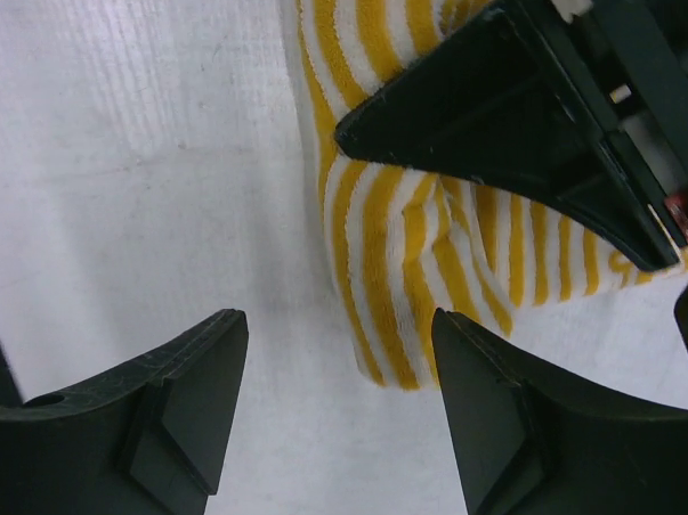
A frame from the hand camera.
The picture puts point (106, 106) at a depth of 19.3 cm.
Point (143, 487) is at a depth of 7.3 cm.
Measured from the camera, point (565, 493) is 6.6 cm away.
